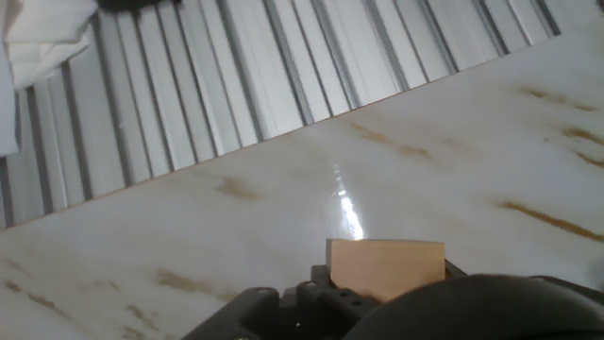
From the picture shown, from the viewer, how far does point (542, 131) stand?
0.349m

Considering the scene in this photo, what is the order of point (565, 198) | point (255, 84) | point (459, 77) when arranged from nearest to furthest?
point (565, 198)
point (459, 77)
point (255, 84)

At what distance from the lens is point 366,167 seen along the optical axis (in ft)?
1.213

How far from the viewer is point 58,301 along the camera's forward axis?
396 mm

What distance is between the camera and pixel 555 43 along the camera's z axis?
0.362 metres

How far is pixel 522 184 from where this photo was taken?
34.4 cm

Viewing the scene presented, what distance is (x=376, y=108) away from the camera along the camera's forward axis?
1.245ft

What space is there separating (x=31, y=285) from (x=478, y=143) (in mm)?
427

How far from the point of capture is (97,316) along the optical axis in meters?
0.386

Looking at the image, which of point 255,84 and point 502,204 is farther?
point 255,84

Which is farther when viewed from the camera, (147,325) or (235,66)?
(235,66)

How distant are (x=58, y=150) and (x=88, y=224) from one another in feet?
0.288

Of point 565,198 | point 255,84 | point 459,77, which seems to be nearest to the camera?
point 565,198

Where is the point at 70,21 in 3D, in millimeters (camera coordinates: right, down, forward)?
(-249, -157, 448)

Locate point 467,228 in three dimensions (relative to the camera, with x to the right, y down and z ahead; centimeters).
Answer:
(12.8, 4.5, 34.5)

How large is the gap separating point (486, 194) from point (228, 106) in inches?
9.57

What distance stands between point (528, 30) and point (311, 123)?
0.665 ft

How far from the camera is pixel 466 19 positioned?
0.382 m

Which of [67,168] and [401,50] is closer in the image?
[401,50]

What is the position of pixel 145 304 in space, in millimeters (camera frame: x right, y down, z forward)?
(-144, 118, 380)

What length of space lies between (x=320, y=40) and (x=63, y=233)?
1.005 feet

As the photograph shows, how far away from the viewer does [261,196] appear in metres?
0.381

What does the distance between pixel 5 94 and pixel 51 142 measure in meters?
0.076
